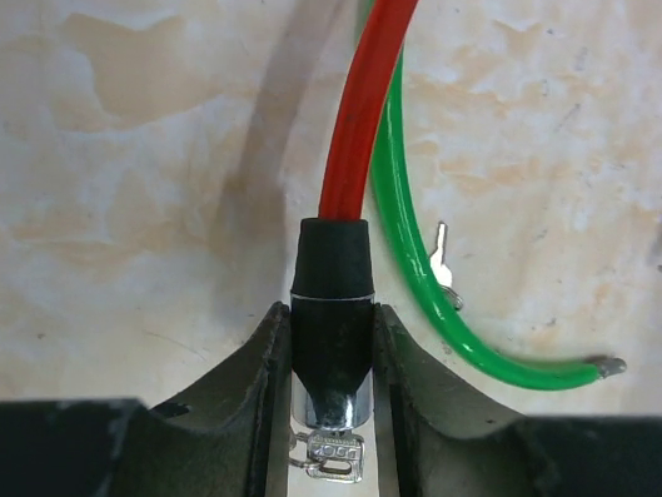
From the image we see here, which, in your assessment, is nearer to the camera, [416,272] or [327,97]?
[327,97]

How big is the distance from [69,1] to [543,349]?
25.7 centimetres

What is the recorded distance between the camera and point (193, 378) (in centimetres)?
16.8

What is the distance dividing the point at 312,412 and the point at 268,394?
50mm

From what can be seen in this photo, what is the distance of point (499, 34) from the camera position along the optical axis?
0.639 ft

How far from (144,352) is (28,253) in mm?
46

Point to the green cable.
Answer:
[408,242]

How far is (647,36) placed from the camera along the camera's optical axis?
239mm

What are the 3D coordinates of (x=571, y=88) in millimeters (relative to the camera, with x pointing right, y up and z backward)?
(110, 73, -222)

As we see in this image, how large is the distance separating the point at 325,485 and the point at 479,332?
9.9 cm

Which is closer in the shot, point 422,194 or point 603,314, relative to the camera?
point 422,194

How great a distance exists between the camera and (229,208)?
0.159 m

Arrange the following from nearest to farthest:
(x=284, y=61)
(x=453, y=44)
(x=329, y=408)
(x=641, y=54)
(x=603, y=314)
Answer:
(x=329, y=408) → (x=284, y=61) → (x=453, y=44) → (x=641, y=54) → (x=603, y=314)

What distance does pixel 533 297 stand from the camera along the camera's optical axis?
0.247 meters

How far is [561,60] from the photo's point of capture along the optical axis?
214 millimetres

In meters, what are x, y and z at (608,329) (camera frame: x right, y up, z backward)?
(0.166, -0.049, -0.289)

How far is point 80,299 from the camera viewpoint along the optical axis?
0.144 meters

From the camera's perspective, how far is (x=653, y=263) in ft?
0.967
